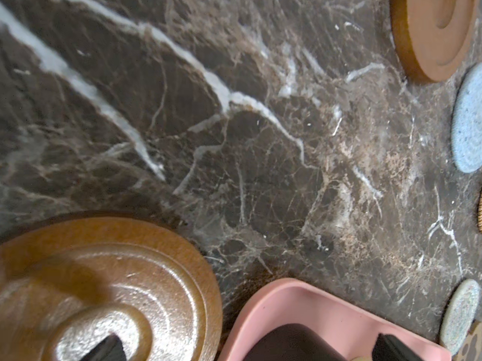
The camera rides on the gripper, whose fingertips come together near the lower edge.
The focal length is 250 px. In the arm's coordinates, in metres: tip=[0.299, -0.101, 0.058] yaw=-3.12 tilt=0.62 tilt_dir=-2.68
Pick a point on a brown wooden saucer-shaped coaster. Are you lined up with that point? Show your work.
Brown wooden saucer-shaped coaster: pixel (90, 278)
Going straight down, the gripper lands at: (207, 299)
Error right in the image ≈ -0.047 m
Error up in the image ≈ 0.023 m
Image right, in the arm's axes = (cos(yaw), sin(yaw)) = (cos(-3.12), sin(-3.12)) = (-1.000, -0.022)
Image up, in the arm's axes = (-sin(yaw), cos(yaw)) = (0.022, -1.000)
Move = error right * image right + error up * image up = -0.047 * (-1.000, -0.022) + 0.023 * (0.022, -1.000) = (0.048, -0.022) m
Target = tip + move = (0.299, -0.101) + (0.048, -0.022) = (0.347, -0.123) m
Distance to move = sqrt(0.048^2 + (-0.022)^2) = 0.053 m
Lined up (within 0.02 m)? 0.053 >= 0.02, so no
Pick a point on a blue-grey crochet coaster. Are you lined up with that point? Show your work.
Blue-grey crochet coaster: pixel (481, 97)
Going straight down, the gripper lands at: (207, 299)
Error right in the image ≈ 0.303 m
Error up in the image ≈ 0.114 m
Image right, in the arm's axes = (cos(yaw), sin(yaw)) = (cos(-3.12), sin(-3.12)) = (-1.000, -0.022)
Image up, in the arm's axes = (-sin(yaw), cos(yaw)) = (0.022, -1.000)
Move = error right * image right + error up * image up = 0.303 * (-1.000, -0.022) + 0.114 * (0.022, -1.000) = (-0.300, -0.121) m
Target = tip + move = (0.299, -0.101) + (-0.300, -0.121) = (-0.001, -0.222) m
Distance to move = sqrt((-0.300)^2 + (-0.121)^2) = 0.323 m
Lined up (within 0.02 m)? 0.323 >= 0.02, so no
